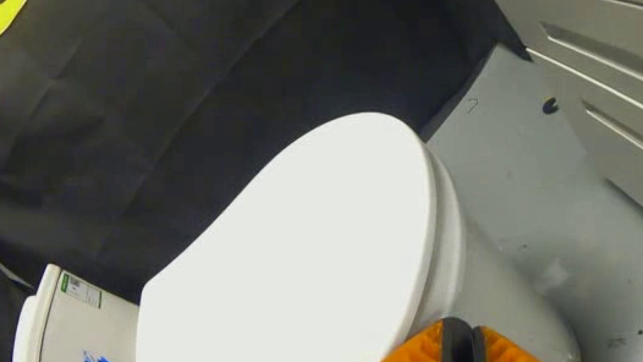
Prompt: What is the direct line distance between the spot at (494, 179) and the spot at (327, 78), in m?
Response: 0.564

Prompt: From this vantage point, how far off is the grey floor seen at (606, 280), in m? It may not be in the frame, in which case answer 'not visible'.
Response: 0.388

